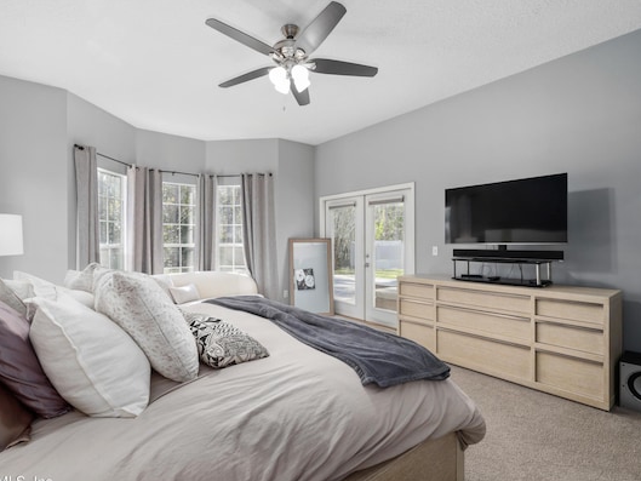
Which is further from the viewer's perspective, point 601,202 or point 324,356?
point 601,202

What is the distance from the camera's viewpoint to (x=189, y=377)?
1268mm

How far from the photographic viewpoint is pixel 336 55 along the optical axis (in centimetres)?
295

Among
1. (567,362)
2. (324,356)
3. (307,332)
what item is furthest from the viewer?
(567,362)

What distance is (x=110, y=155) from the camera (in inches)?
164

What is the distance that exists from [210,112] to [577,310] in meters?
4.17

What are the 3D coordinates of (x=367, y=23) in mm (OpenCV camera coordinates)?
(340, -1590, 2518)

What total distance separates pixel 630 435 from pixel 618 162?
1.98 m

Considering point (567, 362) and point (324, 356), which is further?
point (567, 362)

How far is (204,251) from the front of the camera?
5.03 metres

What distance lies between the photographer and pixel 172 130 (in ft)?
15.6

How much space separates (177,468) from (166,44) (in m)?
2.96

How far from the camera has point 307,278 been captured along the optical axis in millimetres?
5302

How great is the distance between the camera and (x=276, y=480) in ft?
3.18

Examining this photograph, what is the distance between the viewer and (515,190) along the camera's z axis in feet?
10.1

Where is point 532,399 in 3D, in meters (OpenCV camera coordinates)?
(1.62, 1.22, 2.63)

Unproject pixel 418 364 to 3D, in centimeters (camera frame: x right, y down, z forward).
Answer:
(43, 55, 149)

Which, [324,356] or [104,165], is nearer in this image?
[324,356]

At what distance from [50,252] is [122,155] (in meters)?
1.65

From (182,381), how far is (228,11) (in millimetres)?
2382

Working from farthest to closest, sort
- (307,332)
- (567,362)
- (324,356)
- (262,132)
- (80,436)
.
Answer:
(262,132) > (567,362) > (307,332) > (324,356) > (80,436)

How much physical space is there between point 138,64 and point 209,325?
265 cm

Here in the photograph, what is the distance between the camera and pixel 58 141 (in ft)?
11.2
